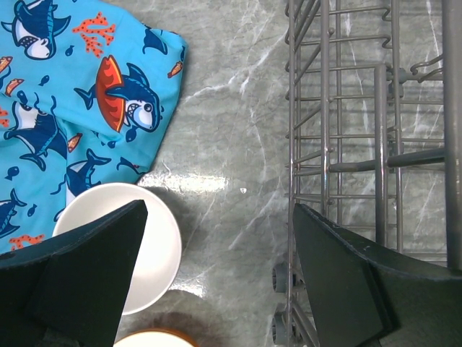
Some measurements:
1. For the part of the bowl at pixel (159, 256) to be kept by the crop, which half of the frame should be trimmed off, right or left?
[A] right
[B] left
A
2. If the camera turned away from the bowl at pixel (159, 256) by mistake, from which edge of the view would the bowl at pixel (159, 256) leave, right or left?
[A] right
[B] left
B
